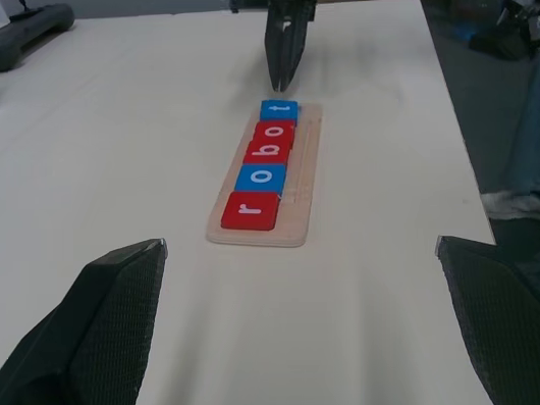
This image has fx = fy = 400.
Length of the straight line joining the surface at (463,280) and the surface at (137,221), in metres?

0.226 m.

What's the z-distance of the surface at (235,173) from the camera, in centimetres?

29.9 cm.

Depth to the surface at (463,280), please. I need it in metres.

0.090 m.

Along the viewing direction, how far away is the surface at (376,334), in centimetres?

18.8 cm.

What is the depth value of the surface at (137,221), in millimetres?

272 mm.

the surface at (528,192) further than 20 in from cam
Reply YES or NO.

YES.

